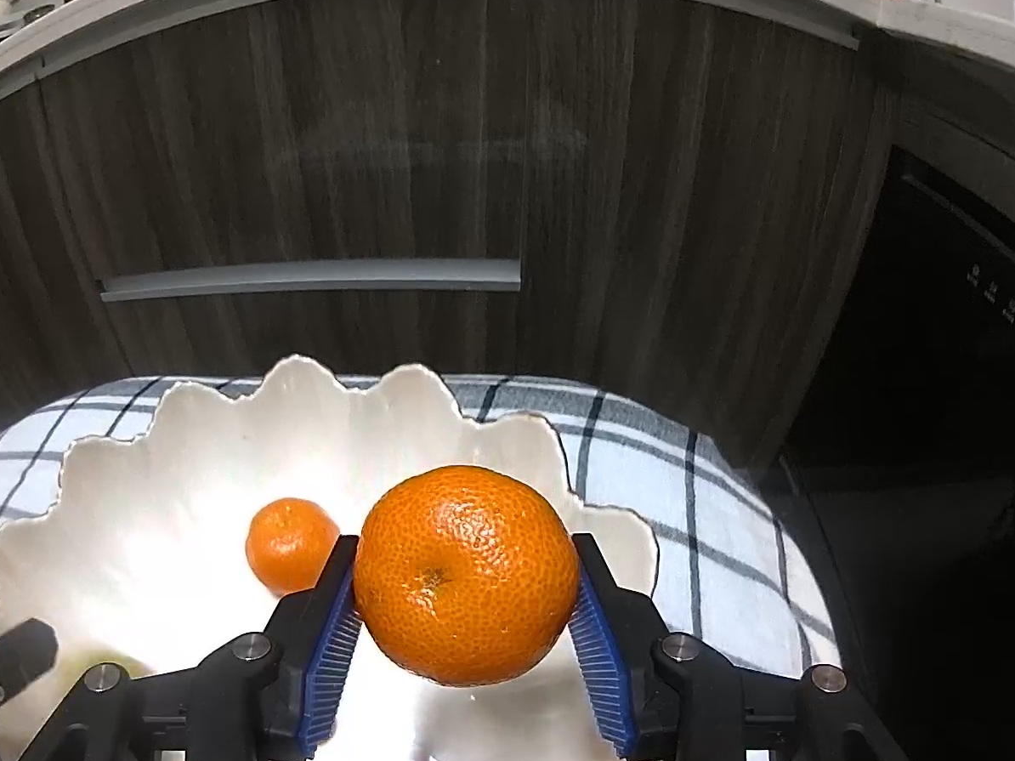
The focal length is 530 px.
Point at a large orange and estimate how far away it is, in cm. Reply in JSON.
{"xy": [467, 565], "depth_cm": 9.0}
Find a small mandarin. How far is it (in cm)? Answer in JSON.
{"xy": [288, 542], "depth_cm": 20.4}
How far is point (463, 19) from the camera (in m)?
0.389
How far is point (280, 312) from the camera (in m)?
0.621
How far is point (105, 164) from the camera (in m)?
0.480
